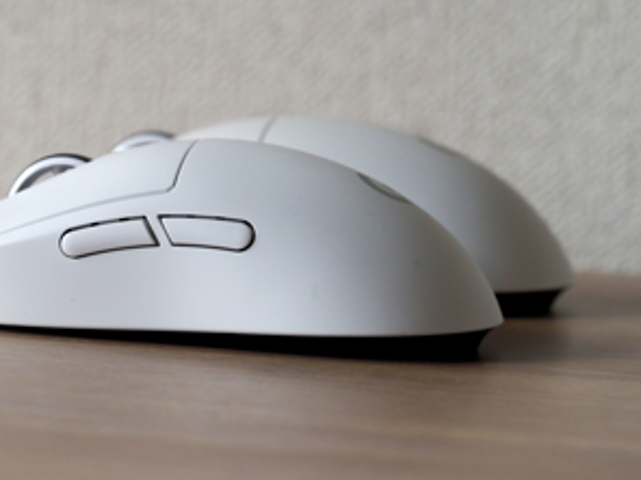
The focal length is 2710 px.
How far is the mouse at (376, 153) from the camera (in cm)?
62.0
